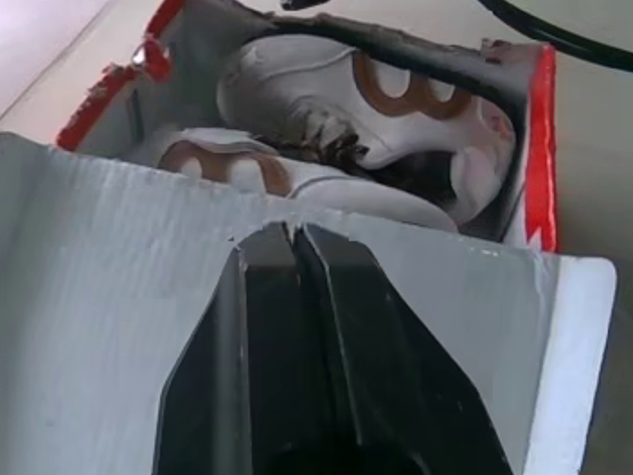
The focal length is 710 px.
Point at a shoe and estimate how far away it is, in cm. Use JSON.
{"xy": [303, 90], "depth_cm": 34.9}
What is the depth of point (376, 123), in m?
0.34
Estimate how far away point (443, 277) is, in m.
0.24
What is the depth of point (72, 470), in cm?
24.6
